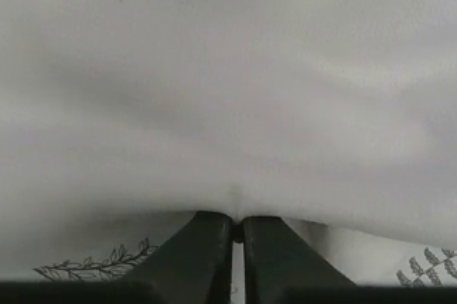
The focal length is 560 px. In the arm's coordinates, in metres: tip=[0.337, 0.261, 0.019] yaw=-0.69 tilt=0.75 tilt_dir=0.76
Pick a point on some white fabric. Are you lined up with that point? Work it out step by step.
White fabric: pixel (382, 3)
Going straight down, the gripper lands at: (238, 187)
Gap right in the picture ~ 0.034 m
Gap up in the picture ~ 0.048 m
Picture right, in the arm's axes = (cos(yaw), sin(yaw)) = (cos(-0.69), sin(-0.69)) = (0.771, -0.637)
Picture up, in the arm's axes = (-sin(yaw), cos(yaw)) = (0.637, 0.771)
Move = gap right * picture right + gap up * picture up = 0.034 * (0.771, -0.637) + 0.048 * (0.637, 0.771) = (0.057, 0.015) m
Goal = tip + move = (0.337, 0.261) + (0.057, 0.015) = (0.394, 0.276) m
Length of the move = sqrt(0.057**2 + 0.015**2) = 0.059 m
Lined up (within 0.02 m)? 0.059 >= 0.02, so no
